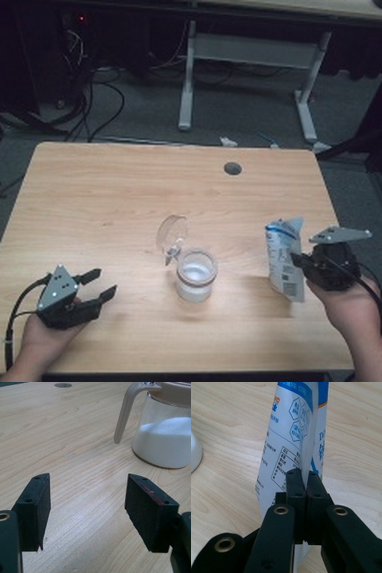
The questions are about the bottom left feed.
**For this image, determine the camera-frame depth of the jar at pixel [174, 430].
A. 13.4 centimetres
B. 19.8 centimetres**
B

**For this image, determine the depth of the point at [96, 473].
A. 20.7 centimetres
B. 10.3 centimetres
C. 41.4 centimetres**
A

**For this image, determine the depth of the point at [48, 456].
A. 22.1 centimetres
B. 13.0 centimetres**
A

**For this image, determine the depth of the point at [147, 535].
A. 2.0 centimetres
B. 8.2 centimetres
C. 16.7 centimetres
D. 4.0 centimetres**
B

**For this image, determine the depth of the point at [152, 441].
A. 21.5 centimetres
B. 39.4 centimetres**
A

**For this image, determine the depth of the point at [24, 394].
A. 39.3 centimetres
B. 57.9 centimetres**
A

